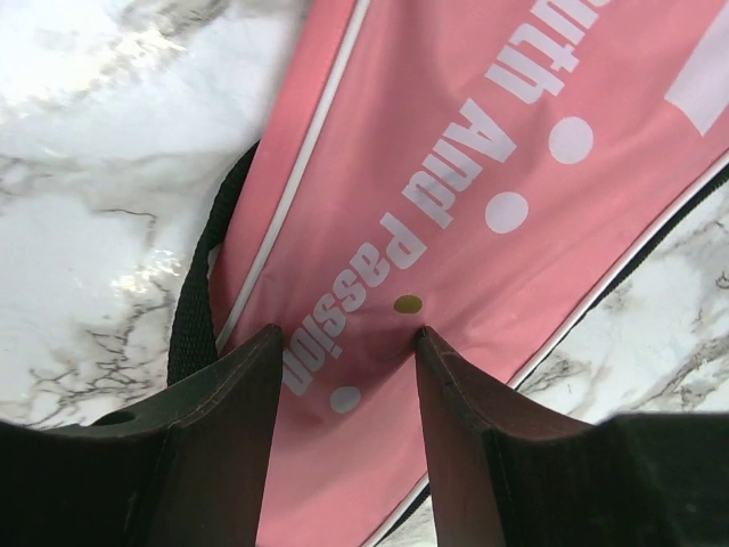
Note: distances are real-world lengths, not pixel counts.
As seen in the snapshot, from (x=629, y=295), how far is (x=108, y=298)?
0.211 metres

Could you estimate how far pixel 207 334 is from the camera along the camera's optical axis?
14.2cm

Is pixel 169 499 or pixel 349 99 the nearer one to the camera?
pixel 169 499

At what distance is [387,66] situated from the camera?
118 mm

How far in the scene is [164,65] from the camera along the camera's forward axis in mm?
120

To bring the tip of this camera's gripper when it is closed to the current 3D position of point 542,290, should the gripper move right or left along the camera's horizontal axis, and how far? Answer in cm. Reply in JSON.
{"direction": "right", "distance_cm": 6.6}

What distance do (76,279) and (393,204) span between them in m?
0.102

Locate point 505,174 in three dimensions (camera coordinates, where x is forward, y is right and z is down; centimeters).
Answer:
(12.7, 3.9, -3.0)

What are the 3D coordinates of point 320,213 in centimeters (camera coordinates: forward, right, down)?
(13.0, -1.4, -1.9)

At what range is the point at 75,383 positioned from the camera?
15.5 cm

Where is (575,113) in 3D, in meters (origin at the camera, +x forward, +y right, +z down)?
(0.125, 0.059, -0.047)

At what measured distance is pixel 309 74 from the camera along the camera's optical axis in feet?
0.390

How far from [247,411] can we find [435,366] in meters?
0.045

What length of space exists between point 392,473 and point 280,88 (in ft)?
0.460

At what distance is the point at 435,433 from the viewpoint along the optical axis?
10.2cm

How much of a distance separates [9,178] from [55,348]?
0.057m

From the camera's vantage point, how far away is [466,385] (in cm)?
9.2

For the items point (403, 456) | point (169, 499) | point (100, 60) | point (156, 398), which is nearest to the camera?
point (169, 499)

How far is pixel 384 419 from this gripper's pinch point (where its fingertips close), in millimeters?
34

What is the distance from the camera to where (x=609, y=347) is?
21.4 centimetres

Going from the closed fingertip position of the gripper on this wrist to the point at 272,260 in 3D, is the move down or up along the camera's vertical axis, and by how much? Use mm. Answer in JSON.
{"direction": "up", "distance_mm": 24}

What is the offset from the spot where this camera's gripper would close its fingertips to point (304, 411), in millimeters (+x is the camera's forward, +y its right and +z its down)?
(1, -15, 26)

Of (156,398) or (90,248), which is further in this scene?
(90,248)

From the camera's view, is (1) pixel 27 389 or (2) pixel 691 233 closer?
(1) pixel 27 389

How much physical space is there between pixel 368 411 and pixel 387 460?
0.088 ft

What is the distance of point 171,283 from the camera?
148 mm

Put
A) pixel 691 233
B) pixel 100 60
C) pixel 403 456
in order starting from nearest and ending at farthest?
pixel 100 60 → pixel 403 456 → pixel 691 233
